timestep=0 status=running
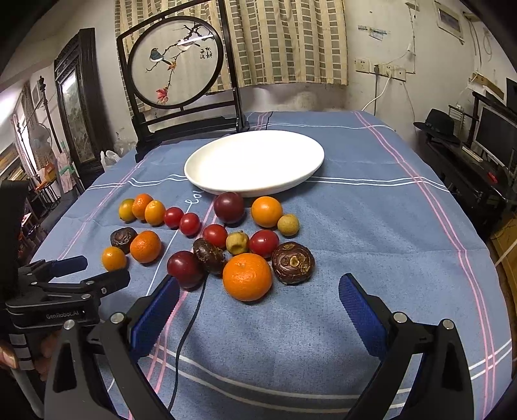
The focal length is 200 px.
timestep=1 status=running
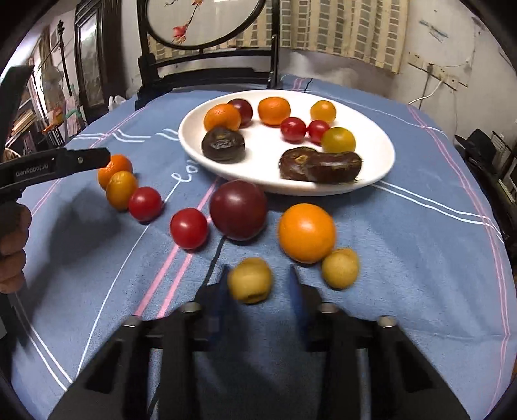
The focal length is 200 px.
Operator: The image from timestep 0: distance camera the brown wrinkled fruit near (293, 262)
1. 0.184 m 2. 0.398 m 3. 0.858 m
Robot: 1
